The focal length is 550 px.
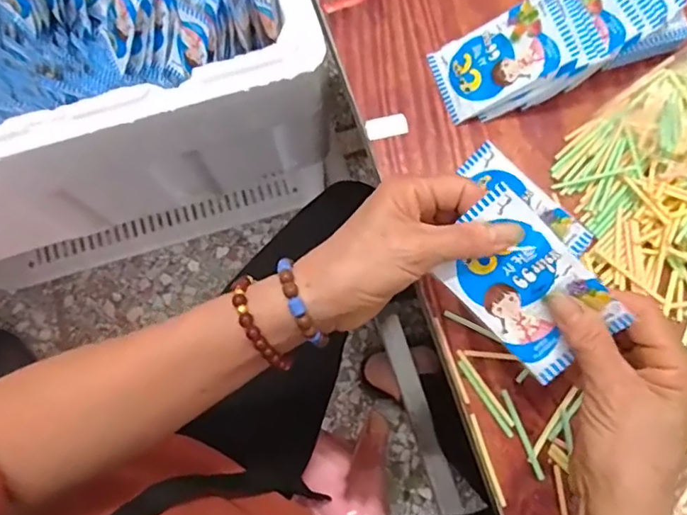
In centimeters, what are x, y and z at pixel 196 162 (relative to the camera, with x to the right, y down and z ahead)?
(-14.4, -9.3, 54.3)

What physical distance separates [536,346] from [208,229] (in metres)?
0.861

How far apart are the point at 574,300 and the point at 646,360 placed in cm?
4.6

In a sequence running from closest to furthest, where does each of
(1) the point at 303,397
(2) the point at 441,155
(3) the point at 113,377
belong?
(3) the point at 113,377, (2) the point at 441,155, (1) the point at 303,397

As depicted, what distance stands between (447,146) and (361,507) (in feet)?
1.208

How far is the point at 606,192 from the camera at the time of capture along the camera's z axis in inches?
16.51

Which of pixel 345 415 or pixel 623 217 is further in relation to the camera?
pixel 345 415

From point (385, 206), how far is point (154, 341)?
147 mm

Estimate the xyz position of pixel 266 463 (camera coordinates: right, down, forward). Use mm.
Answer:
(-71, 193, 527)

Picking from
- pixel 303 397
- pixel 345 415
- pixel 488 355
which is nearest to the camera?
pixel 488 355

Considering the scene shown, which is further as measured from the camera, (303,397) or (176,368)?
(303,397)

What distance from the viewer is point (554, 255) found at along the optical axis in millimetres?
300

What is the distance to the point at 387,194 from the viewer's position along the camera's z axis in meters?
0.310

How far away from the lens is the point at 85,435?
309 millimetres

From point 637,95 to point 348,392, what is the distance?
722 mm

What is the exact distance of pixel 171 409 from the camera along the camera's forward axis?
1.049 ft

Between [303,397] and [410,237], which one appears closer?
[410,237]

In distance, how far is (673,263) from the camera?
40.1 cm

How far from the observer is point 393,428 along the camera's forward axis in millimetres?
984

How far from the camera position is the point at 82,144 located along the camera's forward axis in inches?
17.34

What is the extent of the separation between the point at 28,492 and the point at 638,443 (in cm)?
32.0

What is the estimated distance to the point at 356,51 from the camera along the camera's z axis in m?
0.458

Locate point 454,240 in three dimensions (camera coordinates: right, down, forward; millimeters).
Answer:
(60, -9, 298)
